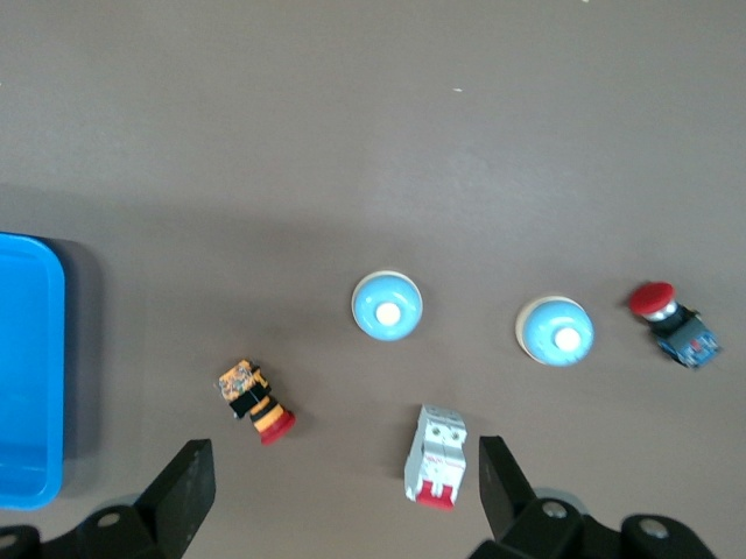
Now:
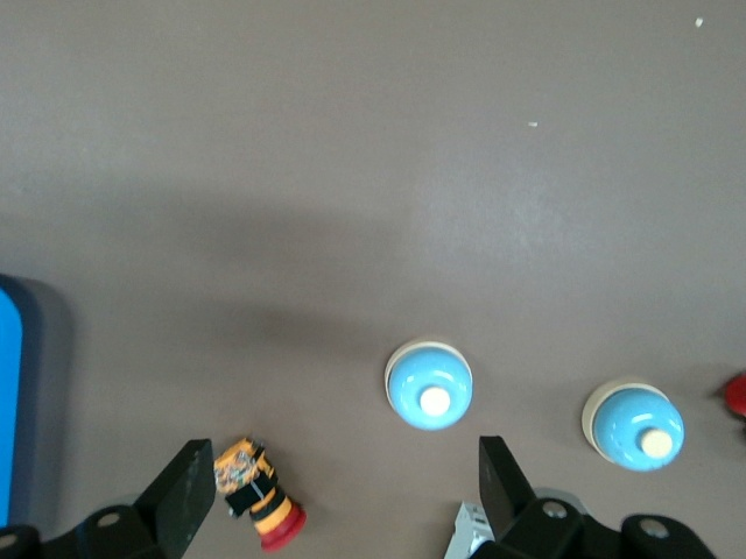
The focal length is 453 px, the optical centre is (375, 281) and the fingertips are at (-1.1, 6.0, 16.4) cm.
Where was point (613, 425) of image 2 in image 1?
[537, 331]
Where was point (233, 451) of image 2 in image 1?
[234, 367]
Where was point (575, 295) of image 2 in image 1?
[502, 227]
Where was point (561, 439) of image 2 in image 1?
[498, 346]
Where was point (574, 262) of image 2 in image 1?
[499, 200]
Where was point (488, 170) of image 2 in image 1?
[425, 129]
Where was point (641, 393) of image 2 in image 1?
[560, 304]
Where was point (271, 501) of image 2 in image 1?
[266, 405]
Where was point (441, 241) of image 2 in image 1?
[390, 190]
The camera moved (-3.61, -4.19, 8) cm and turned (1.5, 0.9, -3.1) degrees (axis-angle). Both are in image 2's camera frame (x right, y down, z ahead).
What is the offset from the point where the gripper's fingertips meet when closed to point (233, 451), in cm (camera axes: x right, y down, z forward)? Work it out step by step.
In image 1: (234, 367)
Lens distortion: small
With the camera's turn undone = (234, 367) rotated by (-1.5, -0.9, 3.1) degrees = (221, 372)
Parallax in y = 372 − 451 = -79 px
Pixels from centre = 372 − 281 = 91 px
Depth = (focal length × move down − pixels from centre × move ahead) / parallax = (453 × (-4.19) − 91 × 8) / (-79) = (-1898.07 − 728) / (-79) = -2626.07 / (-79) = 33.2 cm
Right of the camera = (x − centre x) × depth / focal length = (233 − 375) × 33.2 / 453 = -10.4 cm
Down from the camera = (y − centre y) × depth / focal length = (451 − 281) × 33.2 / 453 = 12.5 cm
From the fingertips = (right, down, depth) − fingertips = (-10.4, 12.5, 33.2) − (-1.1, 6.0, 16.4) = (-9.3, 6.5, 16.8) cm
Between the fingers? no
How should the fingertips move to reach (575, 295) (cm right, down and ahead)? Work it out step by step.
In image 1: (502, 227)
Lens distortion: small
With the camera's turn undone = (502, 227) rotated by (-1.5, -0.9, 3.1) degrees = (496, 246)
Parallax in x = 496 − 575 = -79 px
Pixels from centre = 496 − 375 = 121 px
Depth = (focal length × move right − pixels from centre × move ahead) / parallax = (453 × (-3.61) − 121 × 8) / (-79) = (-1635.33 − 968) / (-79) = -2603.33 / (-79) = 33.0 cm
Right of the camera = (x − centre x) × depth / focal length = (575 − 375) × 33.0 / 453 = 14.6 cm
Down from the camera = (y − centre y) × depth / focal length = (295 − 281) × 33.0 / 453 = 1.0 cm
From the fingertips = (right, down, depth) − fingertips = (14.6, 1.0, 33.0) − (-1.1, 6.0, 16.4) = (15.7, -5.0, 16.6) cm
Between the fingers? no
